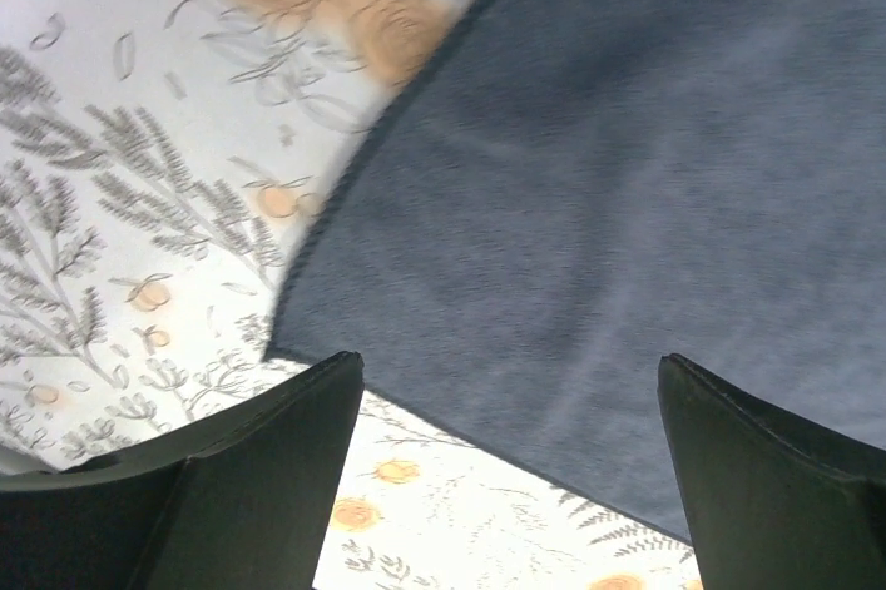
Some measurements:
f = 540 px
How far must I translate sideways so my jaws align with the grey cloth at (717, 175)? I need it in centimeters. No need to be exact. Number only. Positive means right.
+7
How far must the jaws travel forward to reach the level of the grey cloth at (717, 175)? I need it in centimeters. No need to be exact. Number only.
7
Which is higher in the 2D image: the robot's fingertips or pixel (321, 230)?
pixel (321, 230)
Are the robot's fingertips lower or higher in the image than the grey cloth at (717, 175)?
lower
